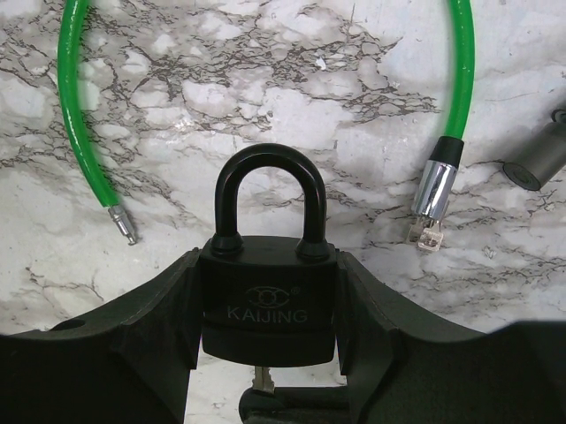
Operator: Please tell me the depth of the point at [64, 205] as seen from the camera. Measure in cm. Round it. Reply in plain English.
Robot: The distance from the camera to the point at [64, 205] is 27 cm.
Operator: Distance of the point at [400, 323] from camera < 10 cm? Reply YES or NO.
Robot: YES
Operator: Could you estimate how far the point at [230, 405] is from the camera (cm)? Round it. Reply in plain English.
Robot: The distance from the camera to the point at [230, 405] is 30 cm.
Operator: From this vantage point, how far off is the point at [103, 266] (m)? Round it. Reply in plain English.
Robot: From the lens, the point at [103, 266] is about 0.27 m away.
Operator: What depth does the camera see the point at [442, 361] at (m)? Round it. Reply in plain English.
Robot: The point at [442, 361] has a depth from the camera of 0.05 m.
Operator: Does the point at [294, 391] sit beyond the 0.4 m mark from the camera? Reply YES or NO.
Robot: NO
